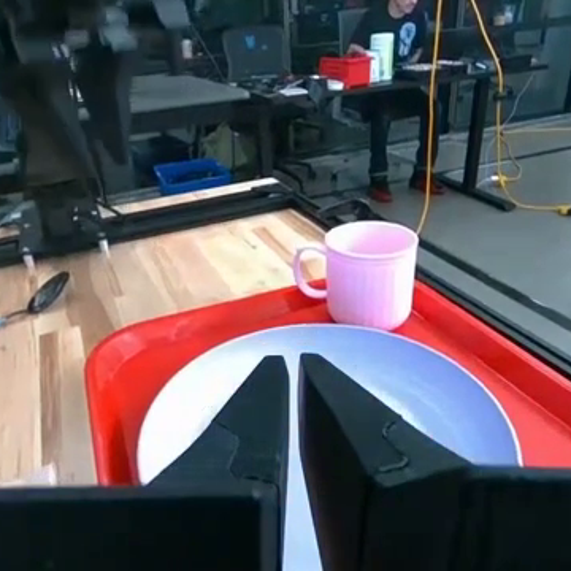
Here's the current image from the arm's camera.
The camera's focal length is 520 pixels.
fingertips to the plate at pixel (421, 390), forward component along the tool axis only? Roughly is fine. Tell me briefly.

Looks like 26 centimetres.

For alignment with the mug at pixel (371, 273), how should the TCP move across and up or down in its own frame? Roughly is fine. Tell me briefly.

It's 11 centimetres right and 10 centimetres down.

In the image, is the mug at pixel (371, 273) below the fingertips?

No.

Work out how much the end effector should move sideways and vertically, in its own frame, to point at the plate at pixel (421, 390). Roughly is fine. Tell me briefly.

Move 13 centimetres right and 17 centimetres down.

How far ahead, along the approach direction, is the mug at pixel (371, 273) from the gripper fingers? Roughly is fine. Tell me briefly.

Around 36 centimetres forward.

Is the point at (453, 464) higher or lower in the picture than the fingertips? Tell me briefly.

The point at (453, 464) is lower in the picture.

